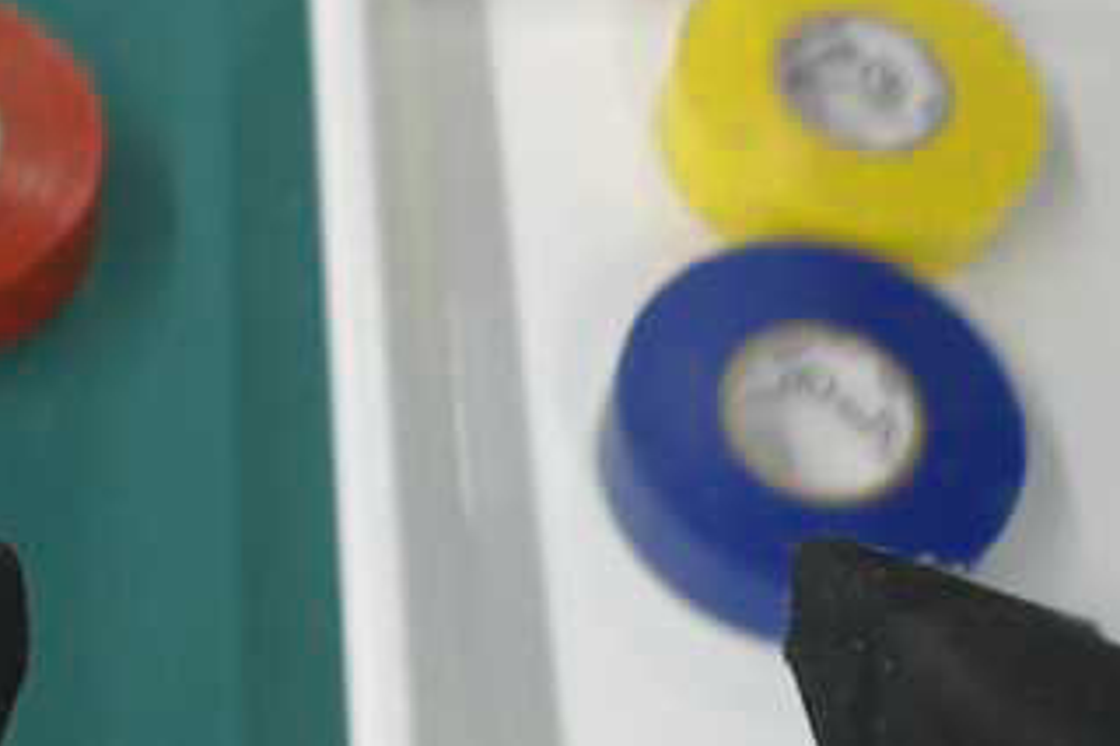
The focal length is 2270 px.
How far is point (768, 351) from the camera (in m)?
0.398
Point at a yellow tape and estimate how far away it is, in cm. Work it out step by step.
Pixel: (852, 99)
Edge pixels: (674, 70), (1043, 132)
Span in pixels = √((1043 − 674)² + (132 − 70)²) = 374 px
True span ≈ 7.1 cm
Distance = focal length × true span ÷ span in pixels = 2270 × 7.1 ÷ 374 = 43.1 cm
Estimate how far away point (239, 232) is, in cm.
41.6
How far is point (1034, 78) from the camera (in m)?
0.436
